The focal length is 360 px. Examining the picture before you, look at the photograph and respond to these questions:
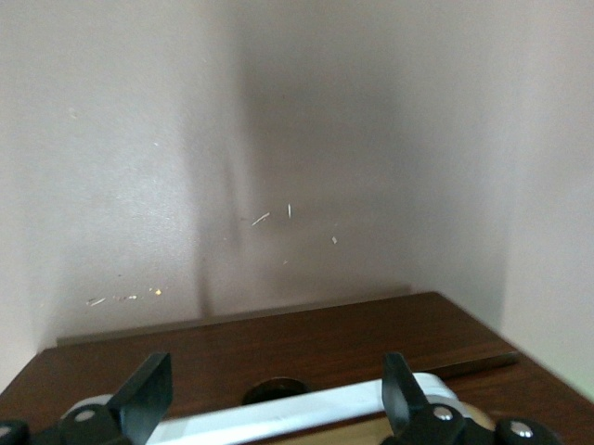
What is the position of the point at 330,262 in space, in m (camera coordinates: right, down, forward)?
(0.027, 0.032, 0.313)

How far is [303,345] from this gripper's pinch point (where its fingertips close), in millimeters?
104

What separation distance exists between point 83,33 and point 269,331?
246mm

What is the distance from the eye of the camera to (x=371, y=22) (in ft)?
0.903

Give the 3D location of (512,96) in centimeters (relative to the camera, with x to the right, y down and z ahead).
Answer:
(18.9, -11.5, 31.6)

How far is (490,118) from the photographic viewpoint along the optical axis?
317 millimetres

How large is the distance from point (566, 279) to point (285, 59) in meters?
0.363

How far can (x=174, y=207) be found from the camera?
0.273m

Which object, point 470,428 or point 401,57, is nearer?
point 470,428

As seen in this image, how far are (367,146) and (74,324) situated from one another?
0.889 ft

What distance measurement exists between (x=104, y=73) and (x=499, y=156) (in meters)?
0.330

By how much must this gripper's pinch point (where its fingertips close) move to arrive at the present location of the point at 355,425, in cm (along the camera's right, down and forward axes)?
(3.8, 3.8, 1.5)

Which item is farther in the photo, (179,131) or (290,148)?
(290,148)

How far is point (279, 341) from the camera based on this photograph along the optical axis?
0.271 meters

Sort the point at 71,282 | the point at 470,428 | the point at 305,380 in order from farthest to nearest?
the point at 71,282 > the point at 305,380 > the point at 470,428

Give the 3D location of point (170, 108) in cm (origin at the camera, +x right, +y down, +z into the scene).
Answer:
(-9.3, -8.5, 25.7)

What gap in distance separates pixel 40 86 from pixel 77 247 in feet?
0.368

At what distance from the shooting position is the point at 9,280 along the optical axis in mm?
259

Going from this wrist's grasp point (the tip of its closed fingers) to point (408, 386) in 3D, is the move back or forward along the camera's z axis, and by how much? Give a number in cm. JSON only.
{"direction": "back", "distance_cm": 4.5}

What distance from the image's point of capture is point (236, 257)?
293mm

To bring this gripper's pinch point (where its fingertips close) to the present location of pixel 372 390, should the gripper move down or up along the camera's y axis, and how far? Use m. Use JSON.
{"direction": "down", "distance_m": 0.026}

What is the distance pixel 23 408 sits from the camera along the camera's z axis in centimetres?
21.4

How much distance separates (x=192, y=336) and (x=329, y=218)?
146 millimetres

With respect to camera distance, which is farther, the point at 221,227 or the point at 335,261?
the point at 335,261

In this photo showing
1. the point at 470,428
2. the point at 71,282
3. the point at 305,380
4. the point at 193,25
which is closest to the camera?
the point at 470,428

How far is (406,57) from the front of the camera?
0.288m

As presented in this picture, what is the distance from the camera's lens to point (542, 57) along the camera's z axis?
1.030 ft
